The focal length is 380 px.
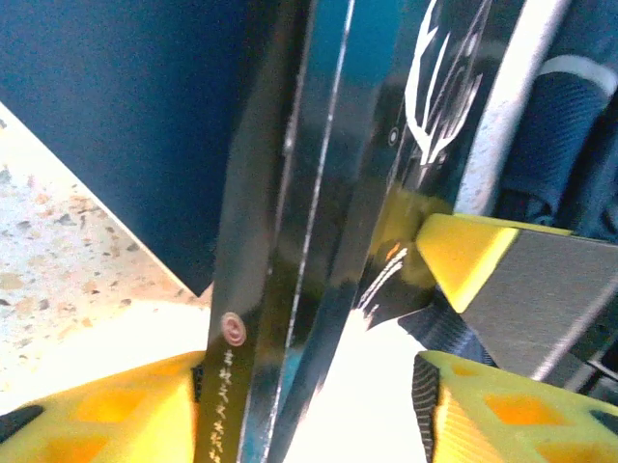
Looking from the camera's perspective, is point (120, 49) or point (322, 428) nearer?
point (120, 49)

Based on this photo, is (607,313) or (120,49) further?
(607,313)

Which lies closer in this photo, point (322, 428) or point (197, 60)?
point (197, 60)

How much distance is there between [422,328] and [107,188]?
0.595ft

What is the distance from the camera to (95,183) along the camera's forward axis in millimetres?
79

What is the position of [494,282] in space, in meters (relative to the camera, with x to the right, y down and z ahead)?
(0.064, 0.018, 0.129)

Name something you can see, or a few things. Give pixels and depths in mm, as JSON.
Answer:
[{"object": "book", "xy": [290, 240], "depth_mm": 56}, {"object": "flat dark-blue cover", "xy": [126, 125], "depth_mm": 81}]

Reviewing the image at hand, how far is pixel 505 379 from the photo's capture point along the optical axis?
72 millimetres

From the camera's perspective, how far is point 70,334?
90 millimetres

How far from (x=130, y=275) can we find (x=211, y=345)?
0.04 metres

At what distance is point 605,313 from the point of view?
12.3 centimetres

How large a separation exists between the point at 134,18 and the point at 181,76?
0.01m

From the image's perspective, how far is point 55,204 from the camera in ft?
0.26

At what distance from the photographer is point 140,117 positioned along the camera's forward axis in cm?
8.2

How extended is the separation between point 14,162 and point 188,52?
0.141ft

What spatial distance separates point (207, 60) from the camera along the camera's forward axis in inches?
3.51

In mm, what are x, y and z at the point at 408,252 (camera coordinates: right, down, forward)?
(43, 9, 160)

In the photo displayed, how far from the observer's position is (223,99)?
0.310 ft
